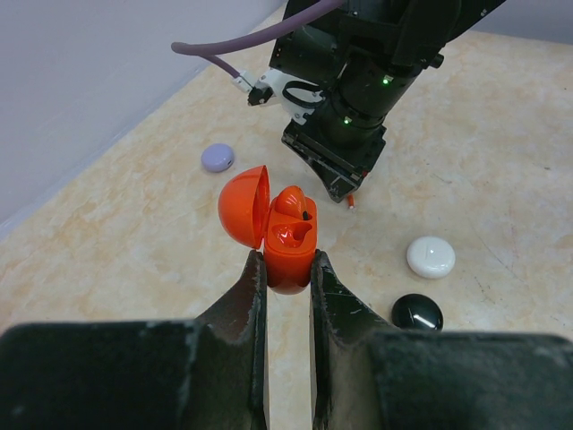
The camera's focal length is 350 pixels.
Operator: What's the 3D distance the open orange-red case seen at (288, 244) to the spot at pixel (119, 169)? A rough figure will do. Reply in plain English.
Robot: I get 21 inches.
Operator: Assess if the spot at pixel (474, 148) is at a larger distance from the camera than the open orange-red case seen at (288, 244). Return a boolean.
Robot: True
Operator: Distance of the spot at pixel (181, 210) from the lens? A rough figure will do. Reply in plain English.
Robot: 19 inches.
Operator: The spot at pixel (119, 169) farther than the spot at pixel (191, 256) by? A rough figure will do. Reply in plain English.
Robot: Estimated 5 inches.
